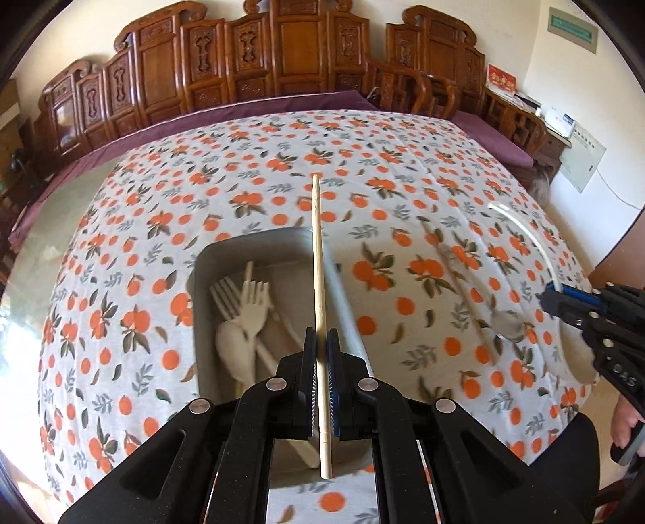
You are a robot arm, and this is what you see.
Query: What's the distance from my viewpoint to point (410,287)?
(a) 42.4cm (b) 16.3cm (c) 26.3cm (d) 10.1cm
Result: c
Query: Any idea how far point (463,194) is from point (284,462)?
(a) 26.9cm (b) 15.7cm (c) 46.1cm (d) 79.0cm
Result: c
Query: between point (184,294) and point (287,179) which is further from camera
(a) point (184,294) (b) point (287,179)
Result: b
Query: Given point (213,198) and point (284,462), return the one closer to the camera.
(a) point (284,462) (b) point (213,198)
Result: a
